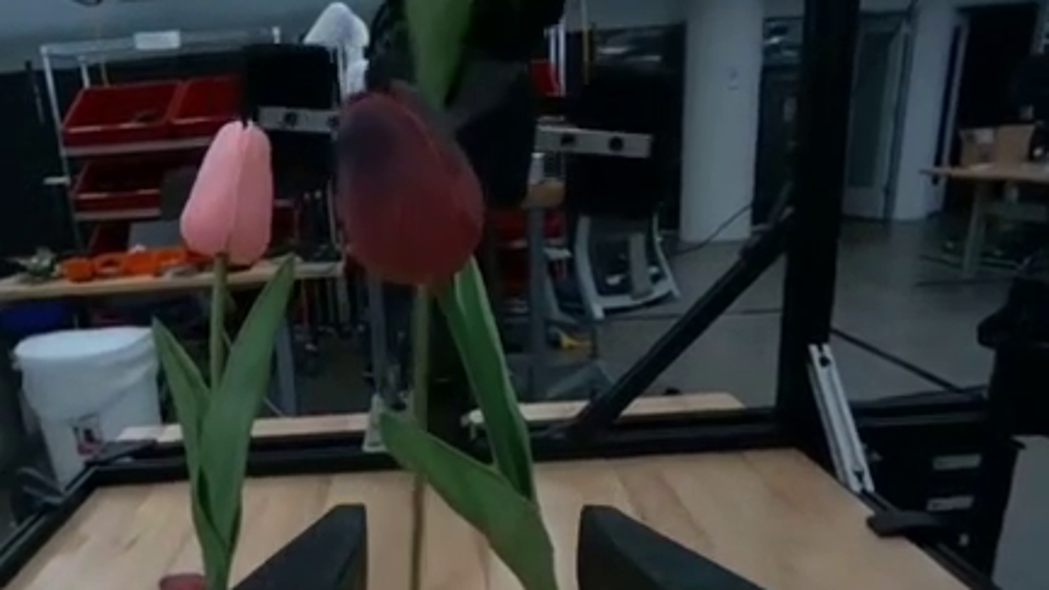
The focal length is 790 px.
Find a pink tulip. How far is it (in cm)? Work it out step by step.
Pixel: (231, 190)
Endpoints: (216, 257), (259, 128)
Apparent size = √((259 - 216)² + (257 - 128)²) = 136 px
Actual size ≈ 4.4 cm
Distance = focal length · actual size / apparent size = 790 · 4.4 / 136 = 25.6 cm
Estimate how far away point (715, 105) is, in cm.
516.1
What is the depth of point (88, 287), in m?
2.696
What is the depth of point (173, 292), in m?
2.747
